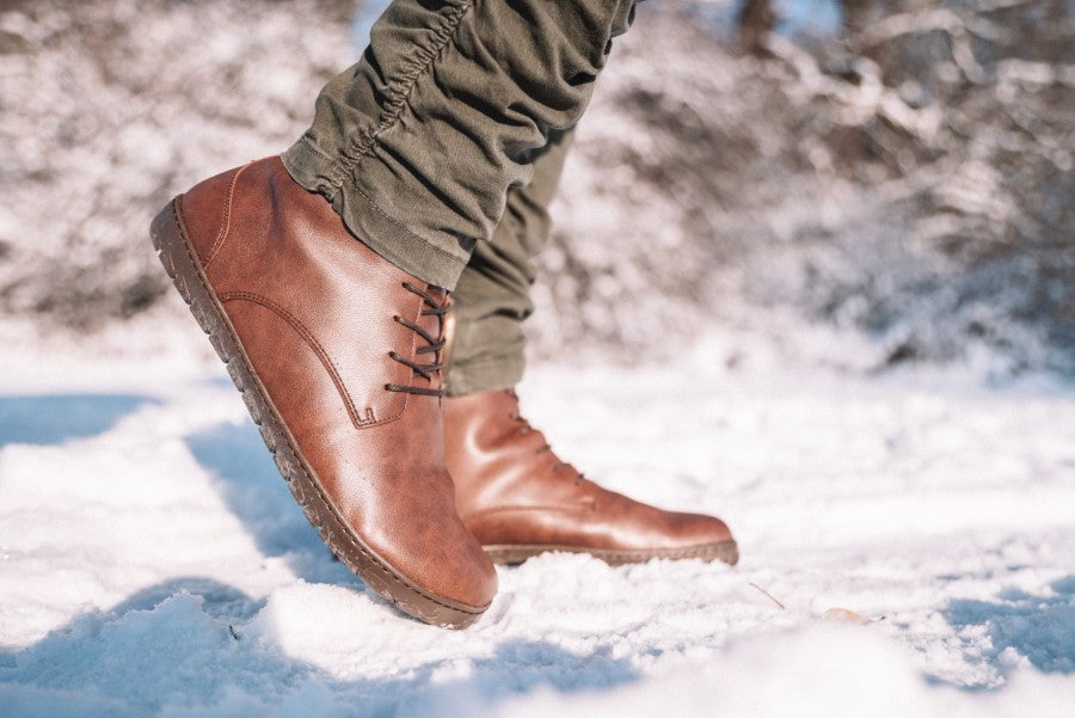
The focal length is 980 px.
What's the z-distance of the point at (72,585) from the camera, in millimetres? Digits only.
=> 544
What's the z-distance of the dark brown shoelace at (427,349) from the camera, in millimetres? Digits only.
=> 576
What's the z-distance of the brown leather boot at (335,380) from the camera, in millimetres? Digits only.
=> 545
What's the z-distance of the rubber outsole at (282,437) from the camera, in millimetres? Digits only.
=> 538
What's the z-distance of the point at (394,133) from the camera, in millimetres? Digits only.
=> 541
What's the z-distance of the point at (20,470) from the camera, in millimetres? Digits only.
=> 687
